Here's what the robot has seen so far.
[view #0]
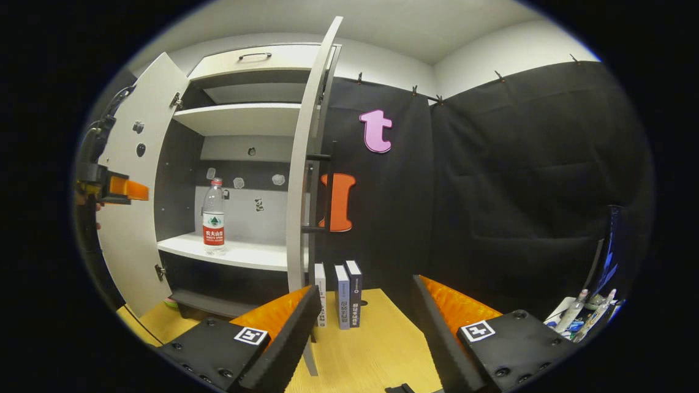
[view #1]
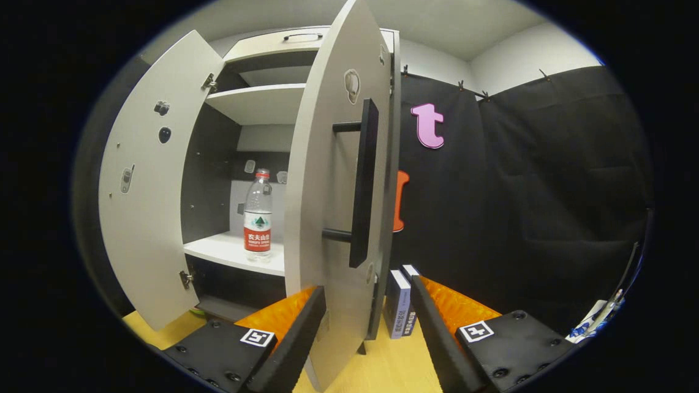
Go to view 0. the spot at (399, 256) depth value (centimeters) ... 105.1
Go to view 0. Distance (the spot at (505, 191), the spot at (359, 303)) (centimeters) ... 88.1
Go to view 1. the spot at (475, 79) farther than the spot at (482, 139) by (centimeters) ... 50.1
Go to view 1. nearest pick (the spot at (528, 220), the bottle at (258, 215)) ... bottle at (258, 215)
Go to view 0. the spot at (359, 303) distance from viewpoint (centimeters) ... 60.5
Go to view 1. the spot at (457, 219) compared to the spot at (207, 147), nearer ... spot at (207, 147)
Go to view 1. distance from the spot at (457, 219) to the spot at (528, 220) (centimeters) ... 41.1
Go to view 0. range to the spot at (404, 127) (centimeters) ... 109.6
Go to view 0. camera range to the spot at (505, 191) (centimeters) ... 74.2
